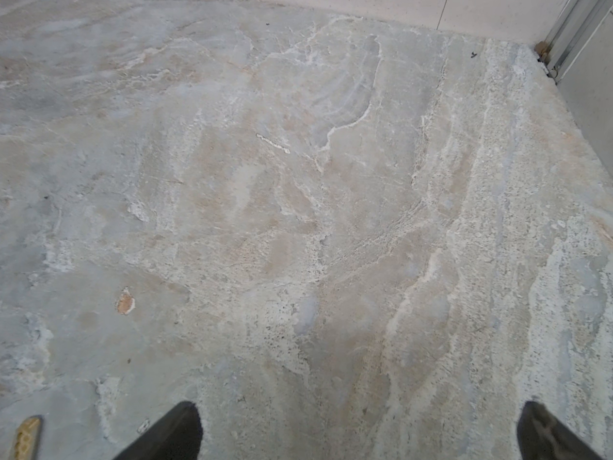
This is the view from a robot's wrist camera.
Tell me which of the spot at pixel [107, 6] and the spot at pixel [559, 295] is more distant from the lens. The spot at pixel [107, 6]
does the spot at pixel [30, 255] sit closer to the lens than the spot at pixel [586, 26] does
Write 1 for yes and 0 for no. 1
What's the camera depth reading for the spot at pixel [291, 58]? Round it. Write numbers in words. Thirty centimetres
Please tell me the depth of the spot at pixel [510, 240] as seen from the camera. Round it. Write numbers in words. Twenty-one centimetres
